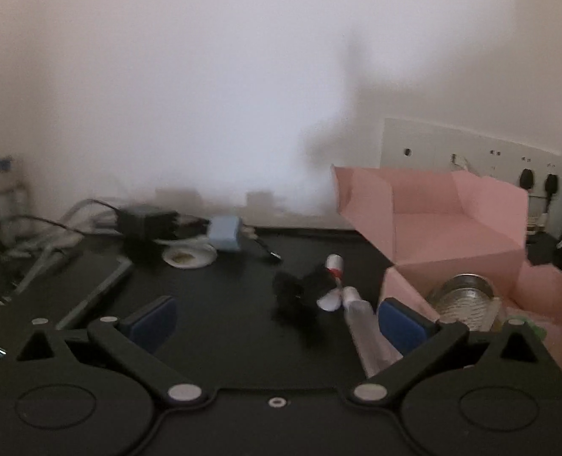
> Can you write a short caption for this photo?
A two-fingered gripper over a cluttered dark tabletop.
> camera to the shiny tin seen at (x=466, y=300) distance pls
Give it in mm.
210
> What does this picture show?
A black gripper with blue pads reaches over a dark surface that holds an open pink box, some tangled cables and a few small items against a pale wall.
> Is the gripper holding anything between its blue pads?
No, nothing is gripped between the pads.
